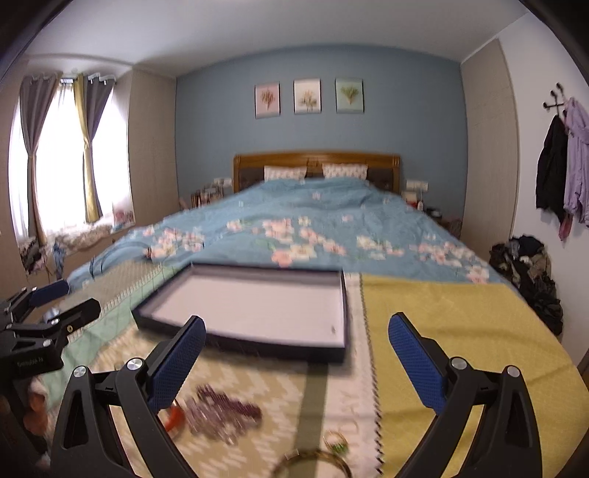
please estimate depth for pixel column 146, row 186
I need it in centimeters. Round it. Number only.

216

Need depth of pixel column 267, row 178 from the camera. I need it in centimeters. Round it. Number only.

222

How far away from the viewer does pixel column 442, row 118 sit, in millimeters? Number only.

1737

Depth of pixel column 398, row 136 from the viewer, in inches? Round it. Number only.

77

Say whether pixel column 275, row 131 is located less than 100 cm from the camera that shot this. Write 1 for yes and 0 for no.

0

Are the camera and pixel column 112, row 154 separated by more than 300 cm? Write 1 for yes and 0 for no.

0

